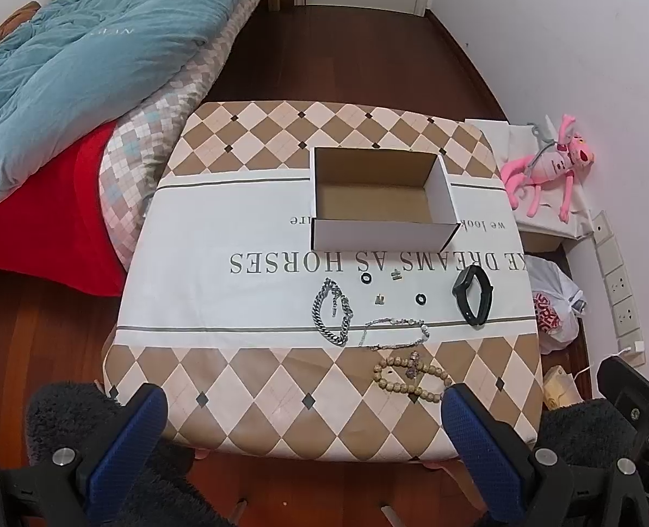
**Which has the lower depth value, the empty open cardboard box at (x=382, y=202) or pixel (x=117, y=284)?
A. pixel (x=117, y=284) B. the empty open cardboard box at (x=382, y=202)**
B.

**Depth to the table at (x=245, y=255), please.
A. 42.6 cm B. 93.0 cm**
A.

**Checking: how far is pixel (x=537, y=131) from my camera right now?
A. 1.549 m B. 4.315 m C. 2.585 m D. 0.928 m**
D.

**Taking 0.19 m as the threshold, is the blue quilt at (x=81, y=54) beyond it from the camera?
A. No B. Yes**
B.

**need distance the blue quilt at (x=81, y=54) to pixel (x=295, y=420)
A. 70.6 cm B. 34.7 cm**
A.

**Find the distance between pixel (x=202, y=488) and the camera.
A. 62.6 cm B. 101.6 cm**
A.

